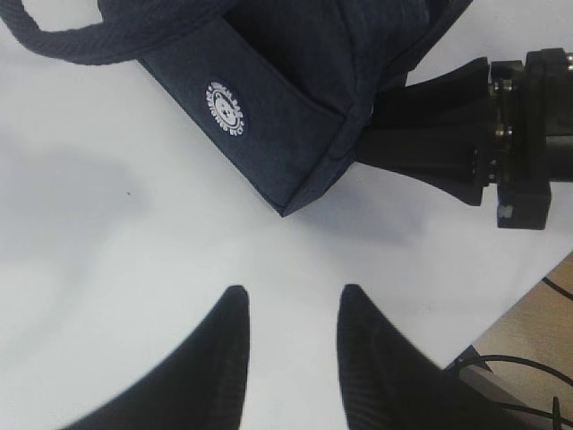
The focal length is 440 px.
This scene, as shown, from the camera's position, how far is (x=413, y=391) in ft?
0.232

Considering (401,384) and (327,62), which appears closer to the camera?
(401,384)

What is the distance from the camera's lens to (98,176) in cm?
31.7

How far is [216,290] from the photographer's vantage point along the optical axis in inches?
12.06

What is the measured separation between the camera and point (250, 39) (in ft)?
0.642

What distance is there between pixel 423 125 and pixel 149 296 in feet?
0.681

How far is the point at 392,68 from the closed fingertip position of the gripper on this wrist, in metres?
0.120

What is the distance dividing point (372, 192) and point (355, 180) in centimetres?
1.6

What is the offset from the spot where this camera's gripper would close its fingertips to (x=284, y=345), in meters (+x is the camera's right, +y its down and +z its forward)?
(-0.004, 0.064, 0.183)

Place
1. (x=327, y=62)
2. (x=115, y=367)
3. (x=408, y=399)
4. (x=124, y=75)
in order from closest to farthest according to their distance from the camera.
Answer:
(x=408, y=399) < (x=327, y=62) < (x=115, y=367) < (x=124, y=75)

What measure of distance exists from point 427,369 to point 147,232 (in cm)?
26.4

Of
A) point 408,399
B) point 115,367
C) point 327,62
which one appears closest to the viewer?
point 408,399

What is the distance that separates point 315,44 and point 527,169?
10.2 cm

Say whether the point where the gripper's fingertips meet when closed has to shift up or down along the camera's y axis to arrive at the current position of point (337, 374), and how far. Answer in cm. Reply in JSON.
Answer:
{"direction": "down", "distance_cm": 8.4}

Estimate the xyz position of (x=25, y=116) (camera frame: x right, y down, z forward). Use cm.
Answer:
(-18.9, -6.1, 32.2)

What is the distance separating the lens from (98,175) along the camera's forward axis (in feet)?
1.041

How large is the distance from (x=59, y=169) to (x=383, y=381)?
303mm

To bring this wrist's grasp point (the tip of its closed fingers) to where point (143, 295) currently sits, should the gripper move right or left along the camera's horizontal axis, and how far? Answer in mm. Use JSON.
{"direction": "left", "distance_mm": 99}

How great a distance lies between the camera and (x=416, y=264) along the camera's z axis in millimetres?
334

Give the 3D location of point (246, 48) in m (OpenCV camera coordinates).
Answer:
(-0.018, -0.068, 0.200)

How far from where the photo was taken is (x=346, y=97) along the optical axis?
0.611ft

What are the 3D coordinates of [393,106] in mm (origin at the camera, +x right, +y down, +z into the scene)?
(52, -46, 216)

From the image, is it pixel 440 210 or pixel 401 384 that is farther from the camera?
pixel 440 210

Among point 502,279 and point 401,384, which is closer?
point 401,384

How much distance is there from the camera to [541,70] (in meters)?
0.182

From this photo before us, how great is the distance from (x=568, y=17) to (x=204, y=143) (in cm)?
37.2

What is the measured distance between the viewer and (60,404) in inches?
10.78
